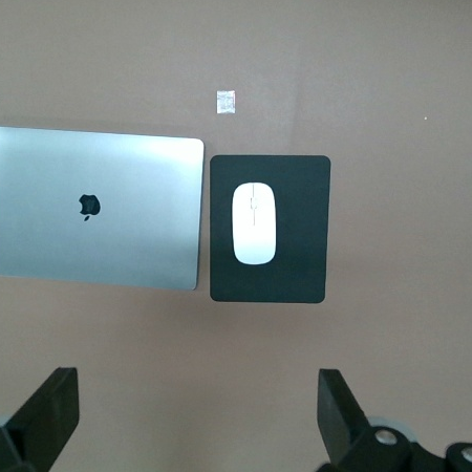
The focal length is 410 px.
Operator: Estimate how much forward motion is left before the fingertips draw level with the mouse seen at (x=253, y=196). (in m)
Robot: 0.399
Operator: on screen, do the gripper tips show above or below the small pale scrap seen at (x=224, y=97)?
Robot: below
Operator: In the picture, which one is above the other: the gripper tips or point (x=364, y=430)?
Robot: the gripper tips
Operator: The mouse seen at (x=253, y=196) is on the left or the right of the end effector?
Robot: right
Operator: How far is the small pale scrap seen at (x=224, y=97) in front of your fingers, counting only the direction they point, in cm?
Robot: 39.6
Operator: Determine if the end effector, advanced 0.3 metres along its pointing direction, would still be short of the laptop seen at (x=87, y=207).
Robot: yes
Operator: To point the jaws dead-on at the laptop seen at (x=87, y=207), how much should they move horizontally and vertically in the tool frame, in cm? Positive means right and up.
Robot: [-18.1, 5.1]
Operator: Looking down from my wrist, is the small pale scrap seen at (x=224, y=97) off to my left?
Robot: no
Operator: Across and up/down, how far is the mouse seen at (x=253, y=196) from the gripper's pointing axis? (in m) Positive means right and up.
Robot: [0.049, 0.066]
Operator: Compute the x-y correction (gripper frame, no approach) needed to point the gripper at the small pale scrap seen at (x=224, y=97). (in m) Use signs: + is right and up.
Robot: [0.010, 0.199]
